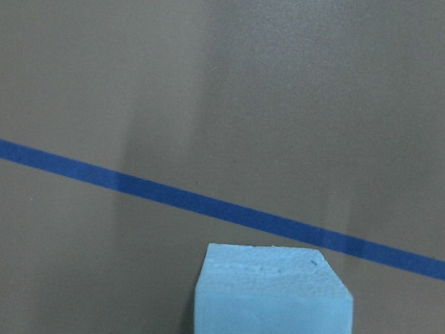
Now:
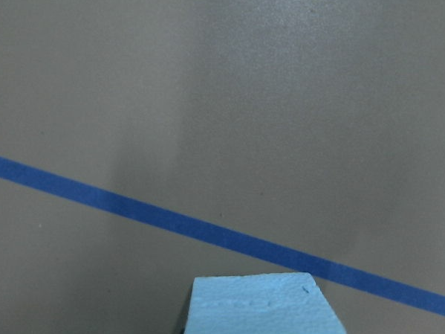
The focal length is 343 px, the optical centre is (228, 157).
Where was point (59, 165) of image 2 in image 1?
[45, 142]
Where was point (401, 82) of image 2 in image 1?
[366, 46]
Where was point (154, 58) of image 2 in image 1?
[127, 37]
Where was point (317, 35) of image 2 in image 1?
[281, 6]
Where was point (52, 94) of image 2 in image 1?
[36, 77]
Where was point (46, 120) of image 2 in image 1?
[32, 101]
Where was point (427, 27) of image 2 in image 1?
out of view
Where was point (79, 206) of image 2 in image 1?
[66, 180]
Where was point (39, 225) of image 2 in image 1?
[31, 199]
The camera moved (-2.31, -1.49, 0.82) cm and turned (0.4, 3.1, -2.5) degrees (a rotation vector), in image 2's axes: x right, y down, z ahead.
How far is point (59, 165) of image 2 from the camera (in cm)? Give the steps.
Same point in image 1: (45, 142)
Lens distortion: small
Corrected for the turn = (45, 142) rotated by (-0.4, -3.1, 2.5) degrees = (21, 135)
Shift in x = 21 - 59 = -38 px
Pixels from centre = 21 - 228 = -207 px
Depth = (focal length × move right - pixels from centre × move ahead) / shift = (343 × (-2.31) - (-207) × 0.82) / (-38) = (-792.33 - (-169.74)) / (-38) = -622.59 / (-38) = 16.4 cm
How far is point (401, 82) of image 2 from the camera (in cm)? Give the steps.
Same point in image 1: (366, 46)
Lens distortion: small
Corrected for the turn = (366, 46) rotated by (-0.4, -3.1, 2.5) degrees = (349, 56)
Shift in x = 349 - 401 = -52 px
Pixels from centre = 349 - 228 = 121 px
Depth = (focal length × move right - pixels from centre × move ahead) / shift = (343 × (-2.31) - 121 × 0.82) / (-52) = (-792.33 - 99.22) / (-52) = -891.55 / (-52) = 17.1 cm
